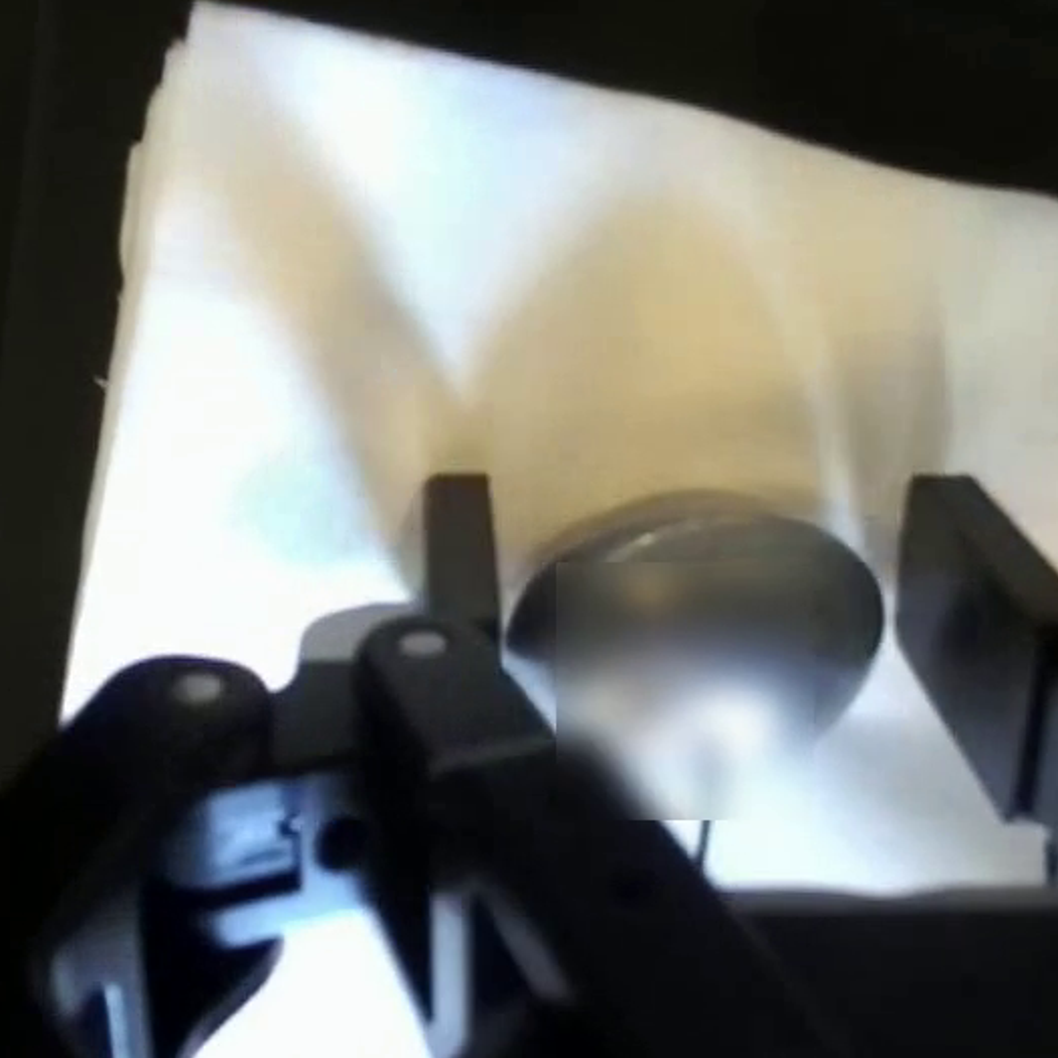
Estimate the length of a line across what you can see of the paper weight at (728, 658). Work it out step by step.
Actual size ~ 3.5 cm
Edge pixels: (589, 522), (815, 743)
Size in pixels = sqrt((815 - 589)**2 + (743 - 522)**2) = 316 px
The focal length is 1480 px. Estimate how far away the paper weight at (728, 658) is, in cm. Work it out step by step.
Distance = focal length * actual size / size in pixels = 1480 * 3.5 / 316 = 16.4 cm
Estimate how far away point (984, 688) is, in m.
0.14
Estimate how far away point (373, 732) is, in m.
0.12
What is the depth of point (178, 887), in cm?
10.8
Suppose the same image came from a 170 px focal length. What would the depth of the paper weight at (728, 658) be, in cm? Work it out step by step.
Distance = focal length * actual size / size in pixels = 170 * 3.5 / 316 = 1.9 cm
